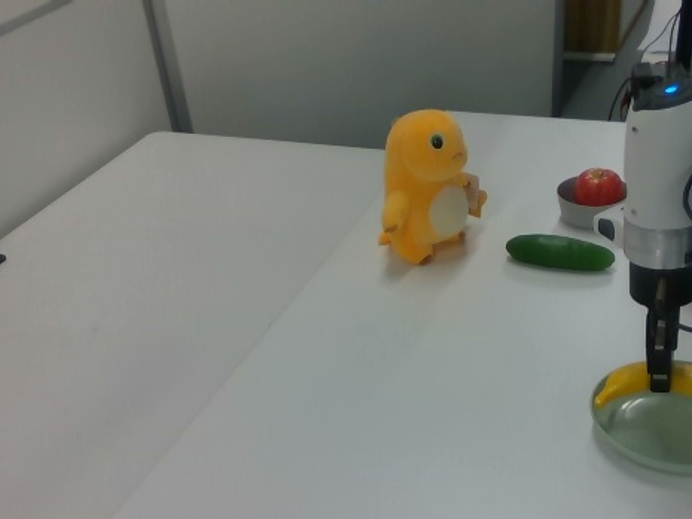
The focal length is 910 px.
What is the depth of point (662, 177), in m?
0.89
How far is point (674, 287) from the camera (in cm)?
96.5
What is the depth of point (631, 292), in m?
1.01
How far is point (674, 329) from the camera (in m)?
1.01
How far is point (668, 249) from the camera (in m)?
0.93
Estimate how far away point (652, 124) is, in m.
0.86
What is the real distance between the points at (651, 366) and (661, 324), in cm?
5.0
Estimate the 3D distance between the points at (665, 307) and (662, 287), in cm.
2.5
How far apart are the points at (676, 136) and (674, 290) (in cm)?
17.8
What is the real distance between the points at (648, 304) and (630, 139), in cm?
18.8
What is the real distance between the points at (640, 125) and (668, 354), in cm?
25.3
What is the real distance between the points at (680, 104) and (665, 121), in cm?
1.9
